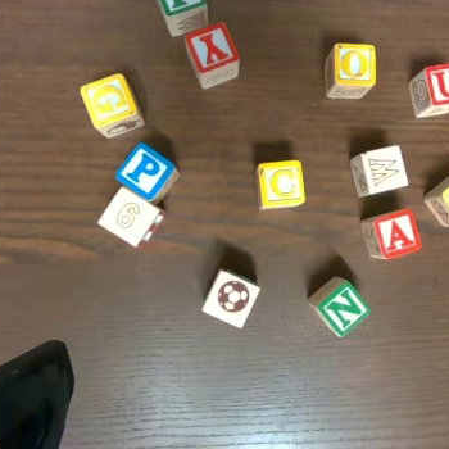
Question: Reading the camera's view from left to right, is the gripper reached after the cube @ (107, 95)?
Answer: yes

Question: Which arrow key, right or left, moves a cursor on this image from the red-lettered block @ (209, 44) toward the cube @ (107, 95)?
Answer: left

